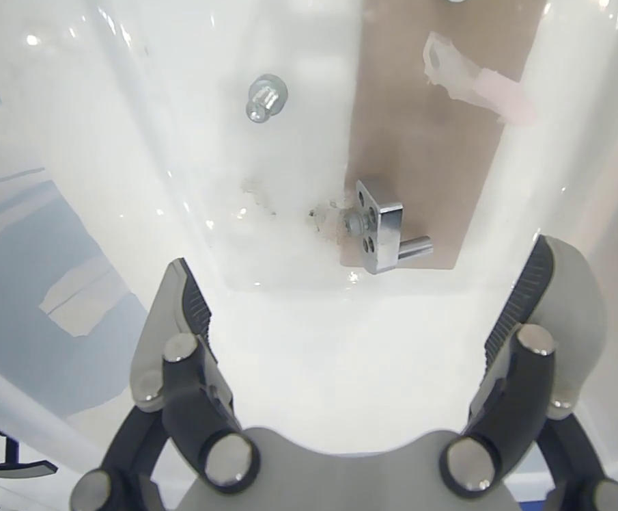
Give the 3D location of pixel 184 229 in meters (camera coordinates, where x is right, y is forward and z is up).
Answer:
(-0.059, 0.167, 0.014)

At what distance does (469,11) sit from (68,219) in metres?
0.193

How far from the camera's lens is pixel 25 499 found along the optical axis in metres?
3.461

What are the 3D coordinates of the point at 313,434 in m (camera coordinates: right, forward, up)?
(0.008, 0.350, -0.186)

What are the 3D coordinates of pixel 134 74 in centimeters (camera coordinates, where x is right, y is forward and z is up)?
(-6.3, 11.8, 6.6)

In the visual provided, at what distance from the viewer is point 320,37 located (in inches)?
4.19

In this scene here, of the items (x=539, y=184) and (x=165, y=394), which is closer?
(x=165, y=394)

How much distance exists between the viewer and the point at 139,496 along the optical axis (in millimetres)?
75

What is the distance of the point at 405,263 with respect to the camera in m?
0.176

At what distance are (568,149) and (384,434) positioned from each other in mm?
330

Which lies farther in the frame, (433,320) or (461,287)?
(433,320)

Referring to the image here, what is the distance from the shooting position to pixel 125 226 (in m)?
0.167

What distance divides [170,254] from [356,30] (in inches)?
5.42

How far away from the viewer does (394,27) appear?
0.336ft

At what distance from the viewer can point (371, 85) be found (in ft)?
0.380

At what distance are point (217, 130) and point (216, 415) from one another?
0.341ft

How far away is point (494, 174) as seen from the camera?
13.7cm

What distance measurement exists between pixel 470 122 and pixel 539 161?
0.131 feet

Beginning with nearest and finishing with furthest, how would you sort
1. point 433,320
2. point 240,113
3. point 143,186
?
point 240,113
point 143,186
point 433,320

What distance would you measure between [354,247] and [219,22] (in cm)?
11.2

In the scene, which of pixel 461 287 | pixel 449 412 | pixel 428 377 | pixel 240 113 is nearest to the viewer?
pixel 240 113

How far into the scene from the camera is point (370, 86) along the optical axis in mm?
116

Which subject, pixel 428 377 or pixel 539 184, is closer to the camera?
pixel 539 184
